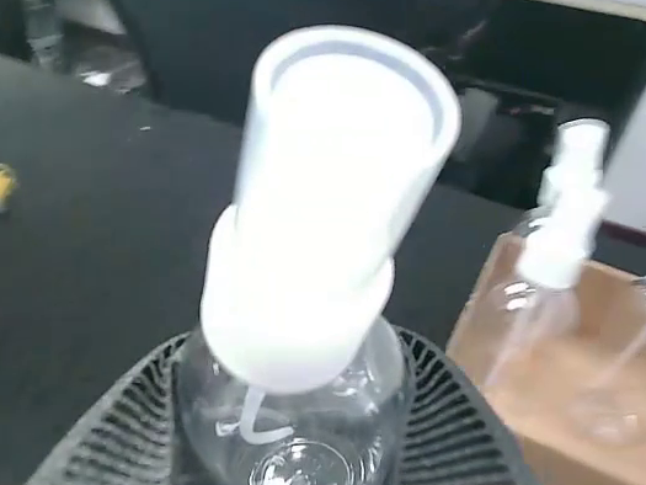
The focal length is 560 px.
[INFO] real distance point column 634, row 49 to point column 628, row 432 (centimeters): 135.0
[INFO] point column 501, row 298 z-depth (centimeters): 28.4
[INFO] point column 121, row 97 depth (from camera) (centimeters): 60.7
[INFO] point column 143, row 153 range from camera (centimeters): 51.3
[INFO] depth of point column 180, row 329 (centimeters): 34.1
[INFO] straight-line distance point column 459, row 297 to point column 121, row 97 (centimeters): 43.0
[INFO] range offset point column 459, row 297 behind point column 628, row 432 (centimeters): 7.4
